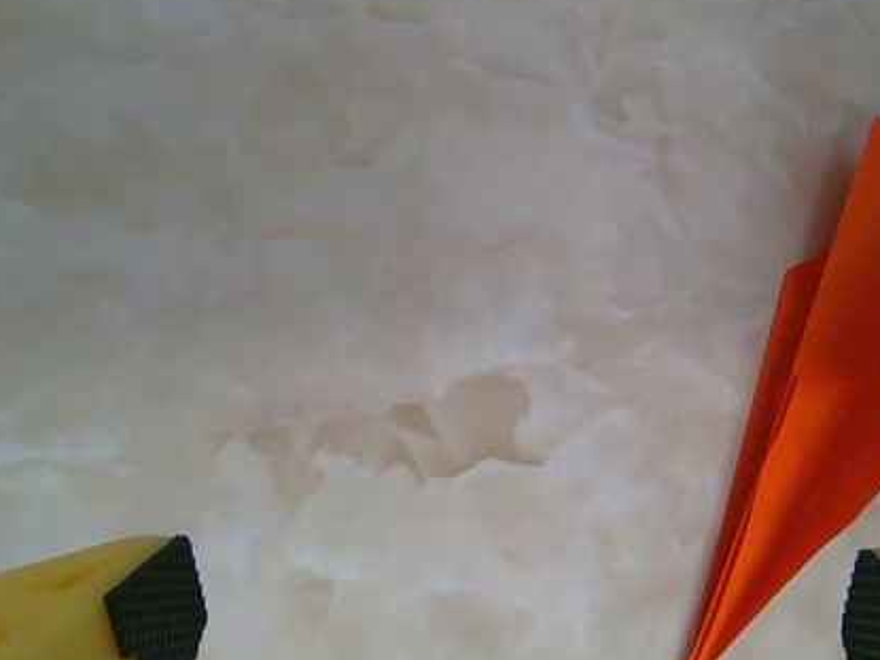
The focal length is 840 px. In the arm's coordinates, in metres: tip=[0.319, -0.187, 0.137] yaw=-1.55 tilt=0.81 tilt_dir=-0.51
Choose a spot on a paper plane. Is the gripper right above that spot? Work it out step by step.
Paper plane: pixel (836, 383)
Spot straight below the gripper: (279, 521)
Gap right in the picture ~ 0.174 m
Gap up in the picture ~ 0.040 m
Picture right, in the arm's axes = (cos(yaw), sin(yaw)) = (cos(-1.55), sin(-1.55)) = (0.021, -1.000)
Picture up, in the arm's axes = (-sin(yaw), cos(yaw)) = (1.000, 0.021)
Move = gap right * picture right + gap up * picture up = 0.174 * (0.021, -1.000) + 0.040 * (1.000, 0.021) = (0.044, -0.173) m
New position = tip + move = (0.319, -0.187) + (0.044, -0.173) = (0.363, -0.360) m
Length of the move = sqrt(0.044**2 + (-0.173)**2) = 0.179 m
Lined up (within 0.02 m)? 0.179 >= 0.02, so no
